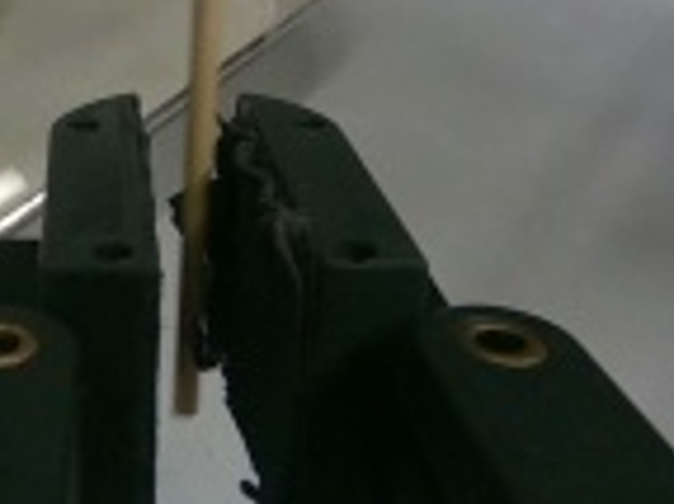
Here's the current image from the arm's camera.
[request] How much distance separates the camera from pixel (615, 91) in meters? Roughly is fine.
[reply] 0.27 m
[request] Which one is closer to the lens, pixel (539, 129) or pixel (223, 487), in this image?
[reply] pixel (223, 487)
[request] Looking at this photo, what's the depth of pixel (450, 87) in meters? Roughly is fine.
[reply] 0.25 m
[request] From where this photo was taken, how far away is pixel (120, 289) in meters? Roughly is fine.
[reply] 0.07 m
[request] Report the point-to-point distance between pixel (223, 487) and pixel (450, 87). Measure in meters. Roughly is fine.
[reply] 0.12 m
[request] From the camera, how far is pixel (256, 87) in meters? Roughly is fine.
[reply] 0.22 m
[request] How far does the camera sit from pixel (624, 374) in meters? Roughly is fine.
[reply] 0.21 m
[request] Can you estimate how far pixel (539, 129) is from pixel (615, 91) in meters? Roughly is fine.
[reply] 0.03 m
